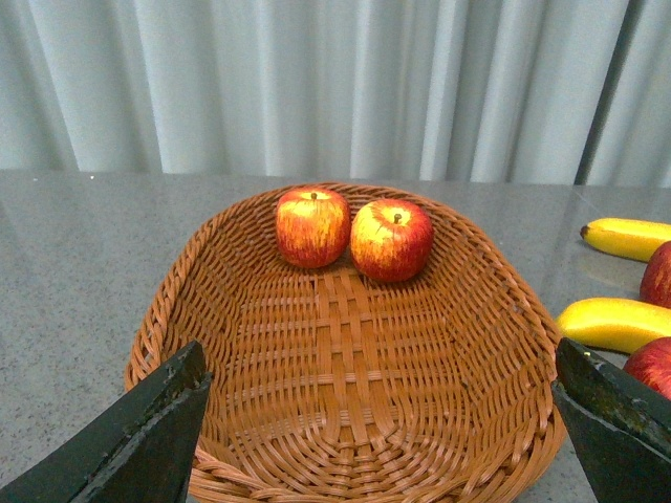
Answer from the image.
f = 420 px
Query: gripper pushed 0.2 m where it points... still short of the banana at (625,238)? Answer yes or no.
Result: Yes.
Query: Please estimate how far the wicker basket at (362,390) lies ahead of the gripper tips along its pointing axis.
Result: Roughly 0.114 m.
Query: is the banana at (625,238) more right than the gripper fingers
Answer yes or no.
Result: Yes.
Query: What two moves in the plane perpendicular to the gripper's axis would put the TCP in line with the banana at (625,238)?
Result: 0.296 m to the right, then 0.130 m down.
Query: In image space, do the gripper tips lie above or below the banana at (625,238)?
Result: Below.
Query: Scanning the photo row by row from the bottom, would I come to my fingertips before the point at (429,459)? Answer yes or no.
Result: No.
